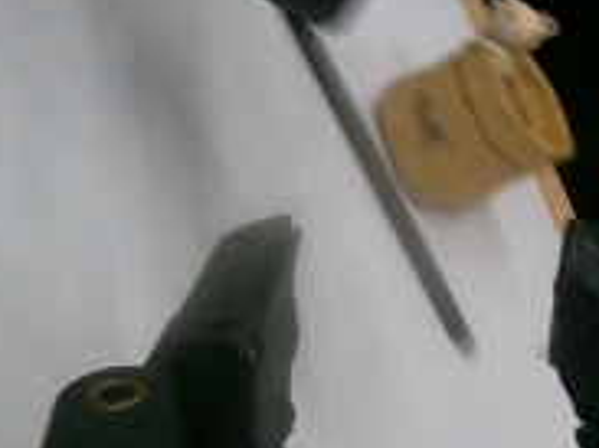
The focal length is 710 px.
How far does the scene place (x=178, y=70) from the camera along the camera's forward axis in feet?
1.004

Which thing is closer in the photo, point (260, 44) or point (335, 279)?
point (335, 279)

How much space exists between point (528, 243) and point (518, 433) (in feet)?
0.490

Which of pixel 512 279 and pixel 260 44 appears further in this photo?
pixel 512 279

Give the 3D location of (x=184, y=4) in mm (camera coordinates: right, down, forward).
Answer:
(-51, -99, 330)

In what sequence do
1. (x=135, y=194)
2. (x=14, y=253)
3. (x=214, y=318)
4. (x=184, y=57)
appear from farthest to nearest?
(x=184, y=57)
(x=135, y=194)
(x=14, y=253)
(x=214, y=318)

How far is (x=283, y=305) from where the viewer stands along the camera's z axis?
90 millimetres

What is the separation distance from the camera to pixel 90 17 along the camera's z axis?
28.6 cm

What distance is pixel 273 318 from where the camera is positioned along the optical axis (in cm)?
8.4

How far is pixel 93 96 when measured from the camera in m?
0.268

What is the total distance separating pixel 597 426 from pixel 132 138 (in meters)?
0.219

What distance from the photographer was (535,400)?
1.247ft

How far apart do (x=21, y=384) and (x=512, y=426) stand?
0.805ft

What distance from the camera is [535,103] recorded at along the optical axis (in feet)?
1.292

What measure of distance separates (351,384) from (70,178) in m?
0.134

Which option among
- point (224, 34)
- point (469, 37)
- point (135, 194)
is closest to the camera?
point (135, 194)

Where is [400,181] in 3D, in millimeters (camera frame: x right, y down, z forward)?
(55, -23, 382)

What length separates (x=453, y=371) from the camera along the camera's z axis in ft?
1.120

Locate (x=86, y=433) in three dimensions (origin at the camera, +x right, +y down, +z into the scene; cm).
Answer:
(-1.9, 1.9, 6.4)

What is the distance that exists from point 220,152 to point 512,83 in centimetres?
18.3

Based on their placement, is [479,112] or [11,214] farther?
[479,112]

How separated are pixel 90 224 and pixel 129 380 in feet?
0.587

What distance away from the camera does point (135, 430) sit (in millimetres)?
65
